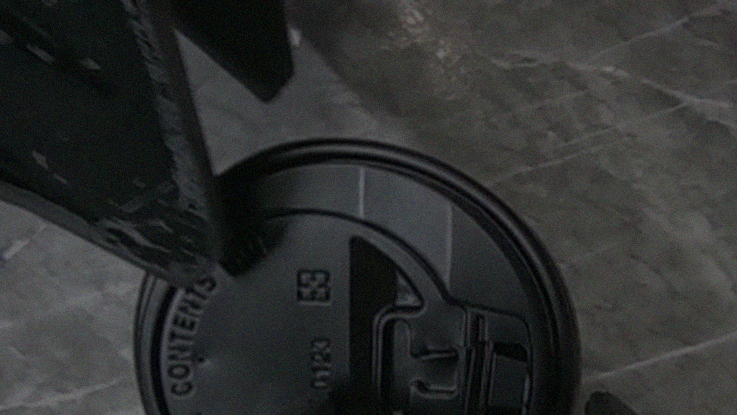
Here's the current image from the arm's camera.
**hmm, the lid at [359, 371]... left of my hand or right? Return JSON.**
{"result": "left"}

